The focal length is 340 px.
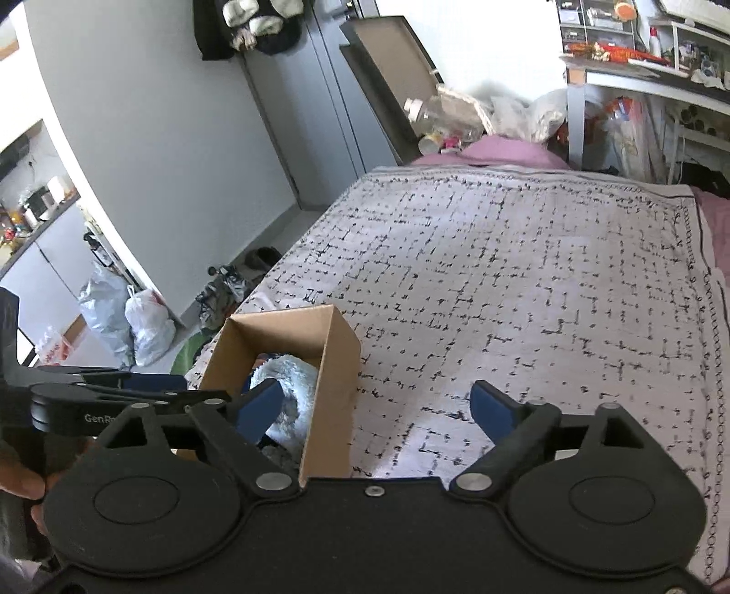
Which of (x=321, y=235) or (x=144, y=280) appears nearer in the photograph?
(x=321, y=235)

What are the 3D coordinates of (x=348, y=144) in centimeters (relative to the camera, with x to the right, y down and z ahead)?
(-11.8, -70.0, 141.7)

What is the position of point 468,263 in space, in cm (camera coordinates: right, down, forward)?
(14.0, -5.6, 49.3)

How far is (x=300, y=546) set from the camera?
4.1 cm

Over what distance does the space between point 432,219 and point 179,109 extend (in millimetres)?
1258

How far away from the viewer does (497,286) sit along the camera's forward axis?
0.433 metres

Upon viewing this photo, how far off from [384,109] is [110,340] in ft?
4.906

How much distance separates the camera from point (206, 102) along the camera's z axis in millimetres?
1206

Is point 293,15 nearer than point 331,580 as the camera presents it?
No

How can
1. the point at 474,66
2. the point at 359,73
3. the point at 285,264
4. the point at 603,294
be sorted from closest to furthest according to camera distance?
the point at 603,294
the point at 285,264
the point at 359,73
the point at 474,66

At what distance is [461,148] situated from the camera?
33.69 inches

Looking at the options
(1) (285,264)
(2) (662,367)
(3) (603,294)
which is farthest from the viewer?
(1) (285,264)

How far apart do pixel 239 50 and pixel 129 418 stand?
5.224 ft

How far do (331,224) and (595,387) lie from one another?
554 millimetres

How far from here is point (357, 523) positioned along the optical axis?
0.047 m

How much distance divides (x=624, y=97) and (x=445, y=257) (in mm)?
794

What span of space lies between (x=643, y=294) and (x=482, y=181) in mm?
396

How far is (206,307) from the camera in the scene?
1.288m

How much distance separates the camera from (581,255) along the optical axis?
419 millimetres

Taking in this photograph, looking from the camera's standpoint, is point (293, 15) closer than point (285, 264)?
No

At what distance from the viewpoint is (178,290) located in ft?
4.346

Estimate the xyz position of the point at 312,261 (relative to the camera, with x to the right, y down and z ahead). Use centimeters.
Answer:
(-11.3, -7.1, 60.3)

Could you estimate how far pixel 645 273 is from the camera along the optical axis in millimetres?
367
